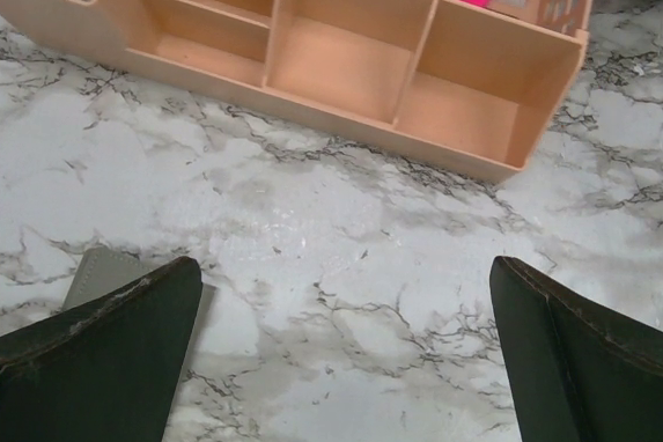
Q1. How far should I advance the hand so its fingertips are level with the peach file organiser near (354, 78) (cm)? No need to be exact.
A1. Close to 20 centimeters.

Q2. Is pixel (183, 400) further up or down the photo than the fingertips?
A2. In the photo, pixel (183, 400) appears further down.

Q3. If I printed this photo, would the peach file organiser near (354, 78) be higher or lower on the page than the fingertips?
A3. The peach file organiser near (354, 78) is higher in the photo.

